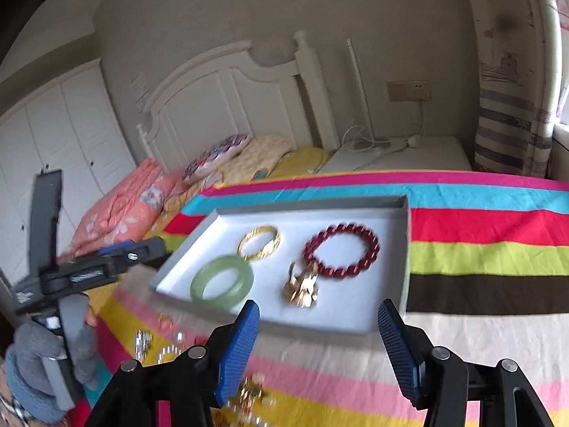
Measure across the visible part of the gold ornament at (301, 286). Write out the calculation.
Actual size ~ 3.8 cm
Edge pixels: (296, 306), (307, 267)
Apparent size = sqrt((307 - 296)**2 + (306 - 267)**2) = 41 px
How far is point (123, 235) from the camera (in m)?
0.814
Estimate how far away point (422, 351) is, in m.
0.075
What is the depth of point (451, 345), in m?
0.148
